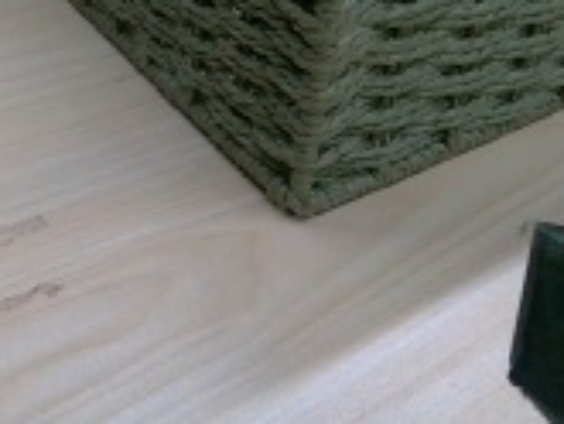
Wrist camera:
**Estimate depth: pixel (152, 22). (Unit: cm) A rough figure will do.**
I'd estimate 25 centimetres.

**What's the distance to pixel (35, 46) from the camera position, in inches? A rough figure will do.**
About 11 inches.

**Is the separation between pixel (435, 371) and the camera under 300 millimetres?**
yes

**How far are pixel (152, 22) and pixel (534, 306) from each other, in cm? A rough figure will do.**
My estimate is 19 centimetres.

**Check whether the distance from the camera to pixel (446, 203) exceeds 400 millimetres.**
no

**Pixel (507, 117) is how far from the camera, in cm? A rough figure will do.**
Approximately 26 centimetres.

